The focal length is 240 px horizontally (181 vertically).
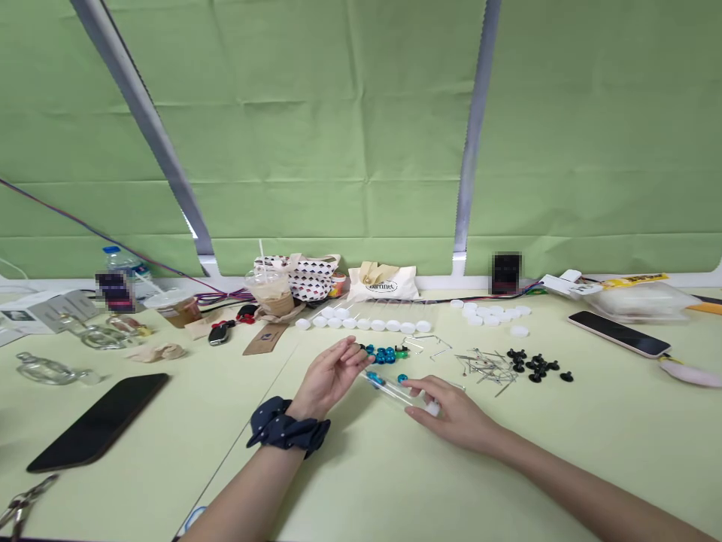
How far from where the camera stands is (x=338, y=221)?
0.663m

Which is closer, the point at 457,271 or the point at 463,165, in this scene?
the point at 463,165

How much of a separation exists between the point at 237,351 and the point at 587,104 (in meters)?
0.973

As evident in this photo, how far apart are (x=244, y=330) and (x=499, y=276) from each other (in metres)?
0.725

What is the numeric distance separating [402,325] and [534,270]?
43.8 centimetres

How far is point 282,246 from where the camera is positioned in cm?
73.8

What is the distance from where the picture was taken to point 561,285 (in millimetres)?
571

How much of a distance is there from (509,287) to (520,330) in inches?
9.07

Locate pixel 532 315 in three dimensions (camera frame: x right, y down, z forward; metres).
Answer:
(0.430, 0.148, 0.545)

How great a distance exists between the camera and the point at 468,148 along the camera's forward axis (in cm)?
54.3

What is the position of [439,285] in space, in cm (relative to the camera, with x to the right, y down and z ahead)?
(22.9, 5.8, 67.2)

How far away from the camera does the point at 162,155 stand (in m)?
0.671

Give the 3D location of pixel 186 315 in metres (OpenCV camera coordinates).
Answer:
(-0.429, 0.147, 0.666)

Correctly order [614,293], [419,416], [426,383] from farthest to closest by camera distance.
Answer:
[614,293] → [426,383] → [419,416]

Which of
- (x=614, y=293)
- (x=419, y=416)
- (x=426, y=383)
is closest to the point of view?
(x=419, y=416)

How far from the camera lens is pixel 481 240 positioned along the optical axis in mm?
620

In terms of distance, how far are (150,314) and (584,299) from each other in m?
1.134

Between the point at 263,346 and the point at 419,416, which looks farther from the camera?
the point at 263,346

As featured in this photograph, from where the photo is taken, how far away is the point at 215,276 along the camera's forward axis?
845 mm

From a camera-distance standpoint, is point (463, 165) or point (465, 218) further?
point (465, 218)

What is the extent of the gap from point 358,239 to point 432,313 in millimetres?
333

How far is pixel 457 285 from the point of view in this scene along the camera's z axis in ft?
2.196

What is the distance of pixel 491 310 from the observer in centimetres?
57.5
